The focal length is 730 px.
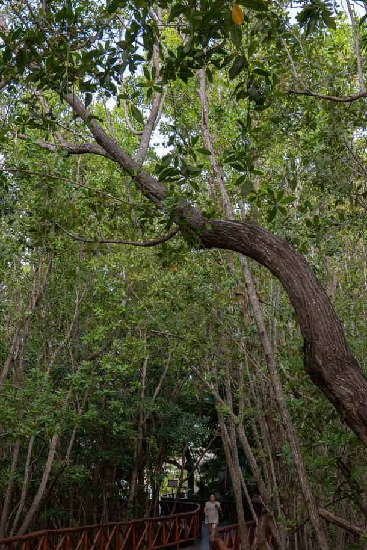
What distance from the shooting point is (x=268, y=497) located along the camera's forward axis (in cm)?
876

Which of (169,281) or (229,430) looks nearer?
(169,281)

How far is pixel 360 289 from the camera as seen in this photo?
9246 millimetres

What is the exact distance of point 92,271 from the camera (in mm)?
13696

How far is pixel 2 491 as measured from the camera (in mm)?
14070

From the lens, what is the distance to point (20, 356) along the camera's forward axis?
1258 centimetres

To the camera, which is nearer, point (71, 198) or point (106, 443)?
point (71, 198)

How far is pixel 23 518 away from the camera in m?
15.3

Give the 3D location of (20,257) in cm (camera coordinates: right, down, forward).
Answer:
(-282, -28, 1270)

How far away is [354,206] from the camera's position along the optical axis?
6.40m

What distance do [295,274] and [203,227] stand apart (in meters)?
0.73

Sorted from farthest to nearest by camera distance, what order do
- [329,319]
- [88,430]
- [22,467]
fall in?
[88,430], [22,467], [329,319]

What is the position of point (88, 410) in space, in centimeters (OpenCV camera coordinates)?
(-188, 265, 1415)

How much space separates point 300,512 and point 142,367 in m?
11.3

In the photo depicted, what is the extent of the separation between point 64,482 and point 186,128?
34.1ft

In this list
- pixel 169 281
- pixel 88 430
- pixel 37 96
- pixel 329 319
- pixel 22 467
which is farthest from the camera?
pixel 88 430

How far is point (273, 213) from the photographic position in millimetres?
4304

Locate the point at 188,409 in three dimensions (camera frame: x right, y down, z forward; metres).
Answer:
(0.15, 4.42, 23.69)

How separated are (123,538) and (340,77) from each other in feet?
44.1

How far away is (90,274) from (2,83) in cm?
856

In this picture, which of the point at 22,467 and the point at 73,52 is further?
the point at 22,467

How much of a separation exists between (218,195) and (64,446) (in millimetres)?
9320

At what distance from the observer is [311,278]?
161 inches
